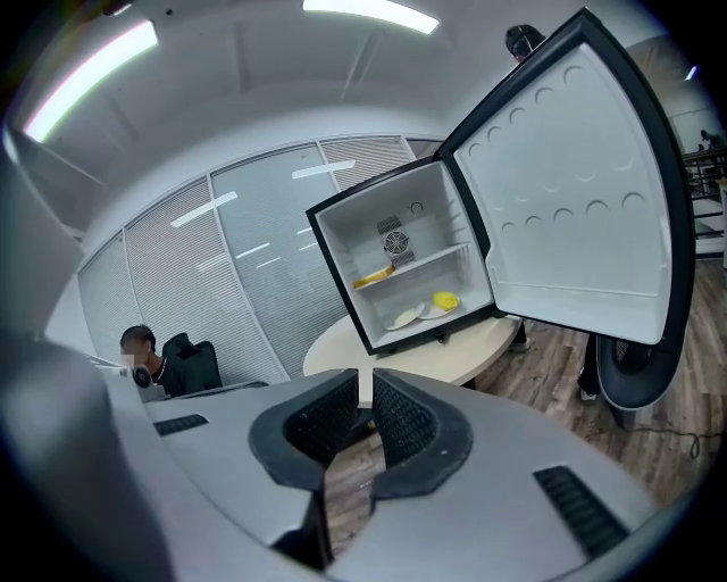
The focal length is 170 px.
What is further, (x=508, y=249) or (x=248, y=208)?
(x=248, y=208)

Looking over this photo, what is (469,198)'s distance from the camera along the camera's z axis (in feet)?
1.09

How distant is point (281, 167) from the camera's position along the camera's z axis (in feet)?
4.30

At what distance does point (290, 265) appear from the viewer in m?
1.34

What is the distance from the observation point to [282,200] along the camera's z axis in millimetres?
1320

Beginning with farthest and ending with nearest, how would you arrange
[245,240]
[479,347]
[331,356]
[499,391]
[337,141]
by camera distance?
1. [337,141]
2. [245,240]
3. [499,391]
4. [331,356]
5. [479,347]

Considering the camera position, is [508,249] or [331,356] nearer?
[508,249]

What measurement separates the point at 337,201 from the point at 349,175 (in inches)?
56.19

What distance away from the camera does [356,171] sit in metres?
1.56

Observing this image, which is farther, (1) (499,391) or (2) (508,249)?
(1) (499,391)

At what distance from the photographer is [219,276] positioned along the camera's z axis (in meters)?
1.14

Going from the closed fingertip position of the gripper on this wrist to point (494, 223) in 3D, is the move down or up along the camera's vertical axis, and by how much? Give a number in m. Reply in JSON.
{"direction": "up", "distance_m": 0.193}

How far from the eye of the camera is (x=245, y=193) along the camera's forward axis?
1.21 m

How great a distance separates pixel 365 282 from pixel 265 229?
1229 mm

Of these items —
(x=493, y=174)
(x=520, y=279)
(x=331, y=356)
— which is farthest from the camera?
(x=331, y=356)

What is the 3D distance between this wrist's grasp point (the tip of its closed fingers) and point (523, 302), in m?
0.39

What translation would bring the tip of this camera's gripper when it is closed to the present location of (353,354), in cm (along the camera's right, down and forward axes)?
(-3.3, 19.1, 49.8)

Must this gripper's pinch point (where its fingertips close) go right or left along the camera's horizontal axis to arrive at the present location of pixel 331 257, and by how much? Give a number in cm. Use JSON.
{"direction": "left", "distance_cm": 8.4}

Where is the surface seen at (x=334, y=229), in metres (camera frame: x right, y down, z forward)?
(-0.096, -0.186, 0.524)

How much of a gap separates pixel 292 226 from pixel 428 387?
153.2cm

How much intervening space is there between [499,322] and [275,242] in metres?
1.50

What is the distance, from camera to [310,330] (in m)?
1.38

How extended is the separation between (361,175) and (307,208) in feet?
2.24

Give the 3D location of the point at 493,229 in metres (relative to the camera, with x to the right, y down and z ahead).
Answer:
(0.284, -0.129, 0.316)

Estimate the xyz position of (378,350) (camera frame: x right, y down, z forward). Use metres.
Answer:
(0.042, 0.187, 0.490)

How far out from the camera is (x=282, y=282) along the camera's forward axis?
4.307ft

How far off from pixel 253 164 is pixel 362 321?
5.799 ft
